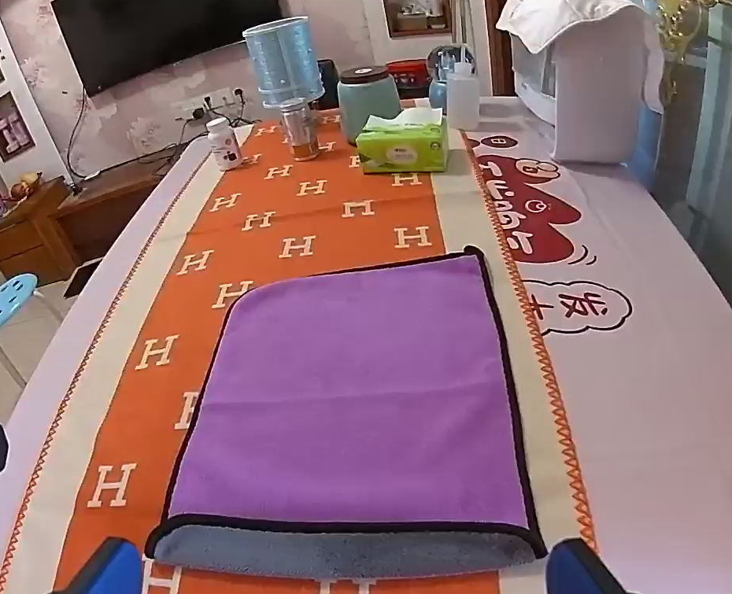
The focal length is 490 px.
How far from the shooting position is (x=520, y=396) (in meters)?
0.394

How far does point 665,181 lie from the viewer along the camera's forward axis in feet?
2.338

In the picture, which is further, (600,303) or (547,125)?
(547,125)

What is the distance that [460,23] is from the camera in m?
1.878

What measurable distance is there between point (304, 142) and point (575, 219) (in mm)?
490

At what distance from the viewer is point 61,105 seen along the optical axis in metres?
2.185

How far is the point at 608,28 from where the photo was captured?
1.821 ft

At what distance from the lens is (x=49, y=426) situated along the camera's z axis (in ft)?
1.486

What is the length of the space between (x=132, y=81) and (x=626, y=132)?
238.0 cm

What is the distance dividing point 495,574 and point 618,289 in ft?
1.142

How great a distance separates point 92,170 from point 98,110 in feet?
1.300

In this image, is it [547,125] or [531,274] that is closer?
[531,274]

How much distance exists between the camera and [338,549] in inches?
11.72

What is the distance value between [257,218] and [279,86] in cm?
38.2

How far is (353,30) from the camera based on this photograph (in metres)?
2.066

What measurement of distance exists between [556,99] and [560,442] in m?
0.532

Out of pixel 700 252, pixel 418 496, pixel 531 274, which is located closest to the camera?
pixel 418 496

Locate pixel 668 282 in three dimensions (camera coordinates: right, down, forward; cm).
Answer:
(35.5, -3.6, 48.9)

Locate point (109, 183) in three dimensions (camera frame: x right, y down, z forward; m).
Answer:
(-1.332, -0.666, 2.266)

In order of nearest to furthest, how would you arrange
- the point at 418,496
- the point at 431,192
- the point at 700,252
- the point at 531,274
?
the point at 418,496 < the point at 531,274 < the point at 431,192 < the point at 700,252

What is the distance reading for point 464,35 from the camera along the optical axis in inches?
74.34

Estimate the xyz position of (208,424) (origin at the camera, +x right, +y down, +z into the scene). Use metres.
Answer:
(-0.145, 0.114, 0.415)

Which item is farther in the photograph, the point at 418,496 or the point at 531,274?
the point at 531,274
